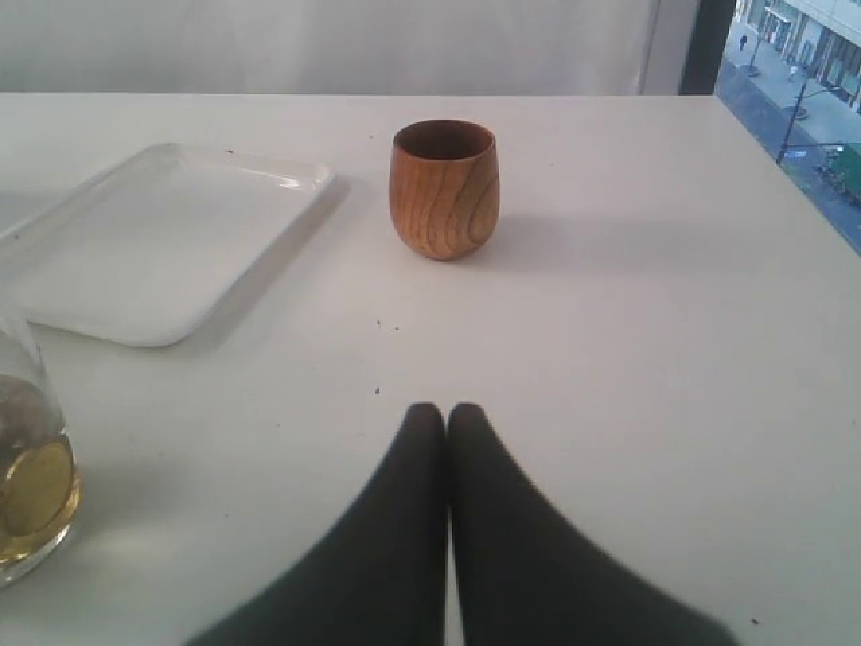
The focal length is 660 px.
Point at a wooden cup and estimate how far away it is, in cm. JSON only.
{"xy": [443, 187], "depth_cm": 40.8}
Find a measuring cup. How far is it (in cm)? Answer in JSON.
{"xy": [27, 486], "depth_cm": 25.4}
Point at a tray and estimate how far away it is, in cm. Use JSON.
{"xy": [147, 242], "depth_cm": 47.1}
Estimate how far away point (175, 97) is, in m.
0.708
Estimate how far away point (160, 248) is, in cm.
46.5
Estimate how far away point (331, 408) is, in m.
0.343
